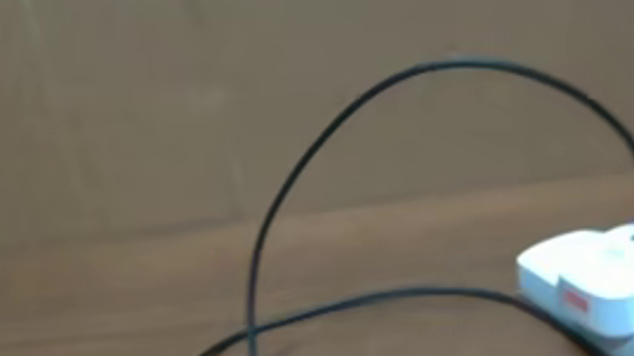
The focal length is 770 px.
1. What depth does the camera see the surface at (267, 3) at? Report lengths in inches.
23.1 in
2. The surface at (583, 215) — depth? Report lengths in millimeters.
546 mm
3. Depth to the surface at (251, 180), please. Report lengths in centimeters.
64.4 cm
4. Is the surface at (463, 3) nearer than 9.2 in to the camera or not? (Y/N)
N
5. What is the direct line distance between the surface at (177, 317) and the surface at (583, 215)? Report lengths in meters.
0.293 m
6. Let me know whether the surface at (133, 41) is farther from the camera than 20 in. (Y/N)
Y
